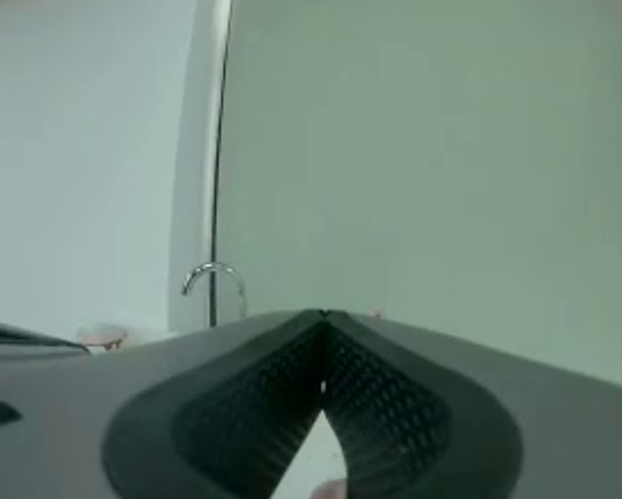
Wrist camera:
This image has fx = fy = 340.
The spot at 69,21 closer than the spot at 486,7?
no
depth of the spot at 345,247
98.9 centimeters
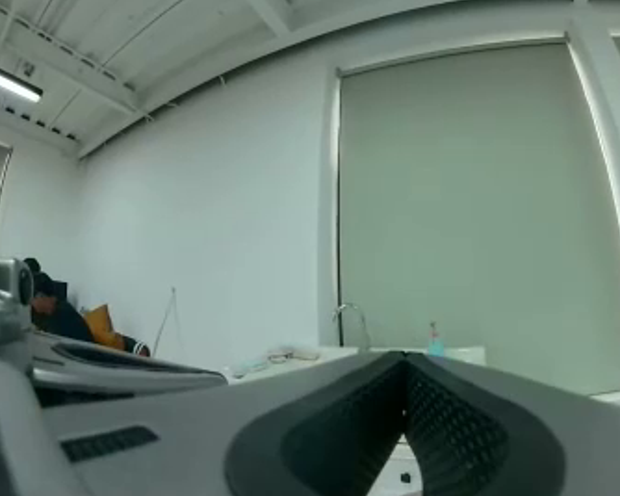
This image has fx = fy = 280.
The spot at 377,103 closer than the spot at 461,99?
no
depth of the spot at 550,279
95.9 centimeters
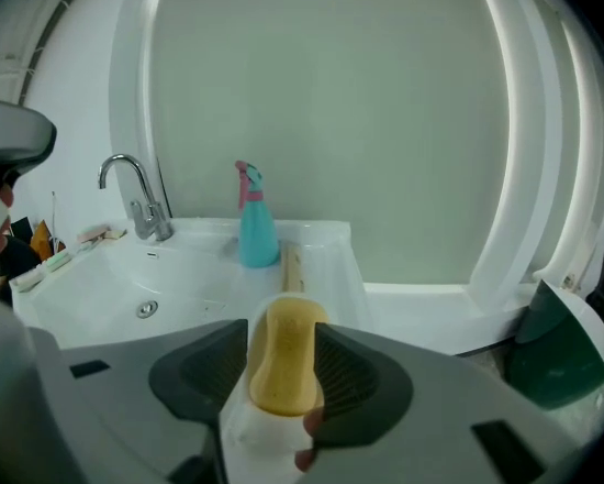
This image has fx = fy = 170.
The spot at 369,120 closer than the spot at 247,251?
no
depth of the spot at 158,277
35.7 centimeters
